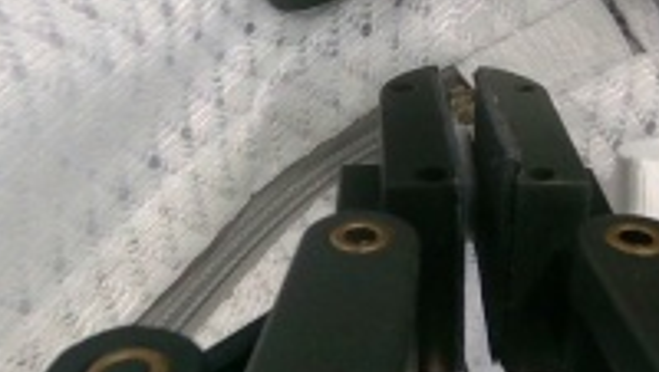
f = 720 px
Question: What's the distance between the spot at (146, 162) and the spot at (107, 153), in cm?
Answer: About 0.6 centimetres apart.

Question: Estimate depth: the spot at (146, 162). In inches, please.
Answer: I'd estimate 4.9 inches.

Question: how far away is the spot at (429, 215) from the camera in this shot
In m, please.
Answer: Looks like 0.084 metres.

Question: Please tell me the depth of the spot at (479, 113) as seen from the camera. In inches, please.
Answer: Its depth is about 4.0 inches.

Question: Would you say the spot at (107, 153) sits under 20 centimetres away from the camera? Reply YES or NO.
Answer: YES.

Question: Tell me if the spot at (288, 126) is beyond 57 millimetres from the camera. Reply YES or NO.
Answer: YES.

